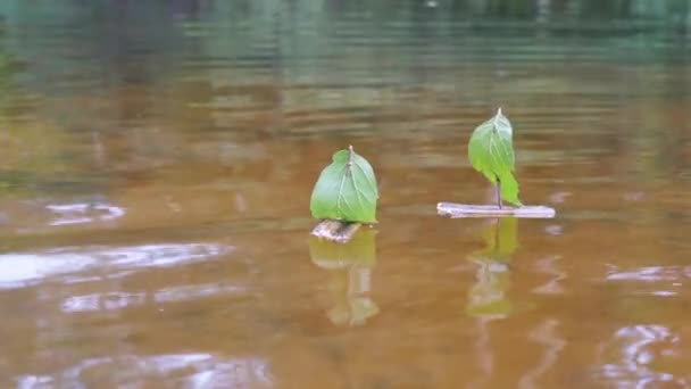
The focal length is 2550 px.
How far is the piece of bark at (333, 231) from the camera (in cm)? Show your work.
Edges: (312, 228), (355, 233)
Physical size ≈ 3.5 cm
Apparent size = √((355 - 312)² + (233 - 228)²) = 43 px
Distance from the camera = focal length · physical size / apparent size = 2550 · 3.5 / 43 = 207.6 cm
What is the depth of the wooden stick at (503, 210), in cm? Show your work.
Edges: (436, 209), (555, 213)
Physical size ≈ 10.2 cm
Apparent size = √((555 - 436)² + (213 - 209)²) = 119 px
Distance from the camera = focal length · physical size / apparent size = 2550 · 10.2 / 119 = 218.6 cm
